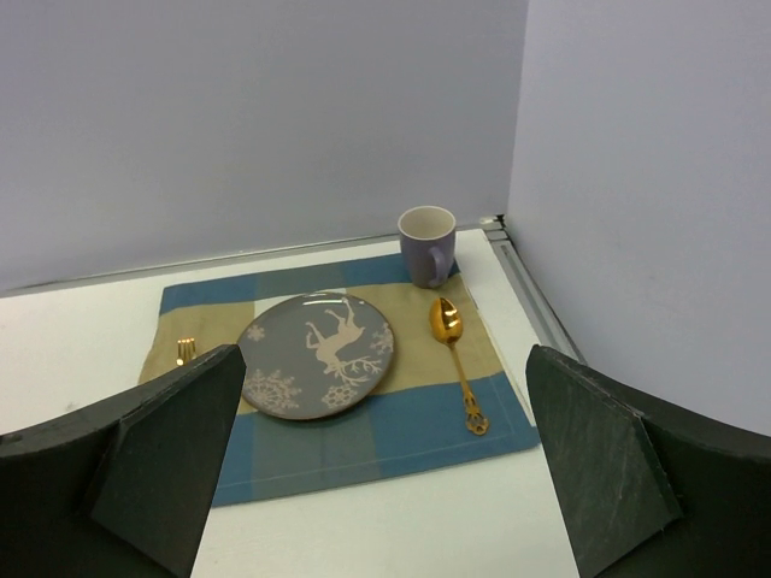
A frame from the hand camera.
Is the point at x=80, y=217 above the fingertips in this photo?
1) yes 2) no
1) yes
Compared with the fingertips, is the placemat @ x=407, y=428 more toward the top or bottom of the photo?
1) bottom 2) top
1) bottom
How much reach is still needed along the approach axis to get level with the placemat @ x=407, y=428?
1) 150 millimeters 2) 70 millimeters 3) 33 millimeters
1) 150 millimeters
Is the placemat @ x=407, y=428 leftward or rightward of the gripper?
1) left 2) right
2) right
